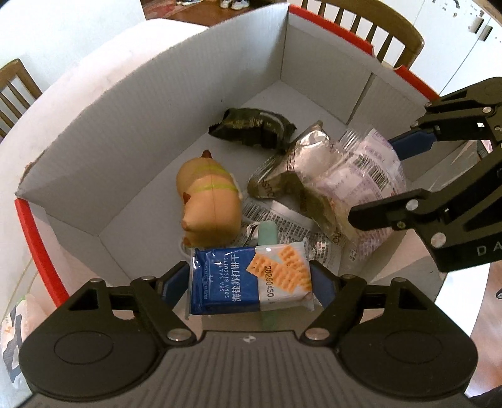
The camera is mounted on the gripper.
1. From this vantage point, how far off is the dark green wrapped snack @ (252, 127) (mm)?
From the lens, the dark green wrapped snack @ (252, 127) is about 191 mm away.
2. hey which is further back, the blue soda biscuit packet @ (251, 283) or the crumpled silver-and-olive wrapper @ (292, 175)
Given the blue soda biscuit packet @ (251, 283) and the crumpled silver-and-olive wrapper @ (292, 175), the farther one from the lens is the crumpled silver-and-olive wrapper.
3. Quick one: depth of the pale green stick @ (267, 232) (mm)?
The pale green stick @ (267, 232) sits 167 mm from the camera.
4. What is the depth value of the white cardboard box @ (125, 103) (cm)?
Seen from the camera, the white cardboard box @ (125, 103) lies at a depth of 13.3 cm.
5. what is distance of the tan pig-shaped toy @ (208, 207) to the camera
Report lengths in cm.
The z-distance from the camera to the tan pig-shaped toy @ (208, 207) is 15.2 cm.
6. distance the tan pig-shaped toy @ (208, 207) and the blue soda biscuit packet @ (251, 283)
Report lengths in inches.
Going straight from the tan pig-shaped toy @ (208, 207) to the blue soda biscuit packet @ (251, 283) covers 2.2 in.
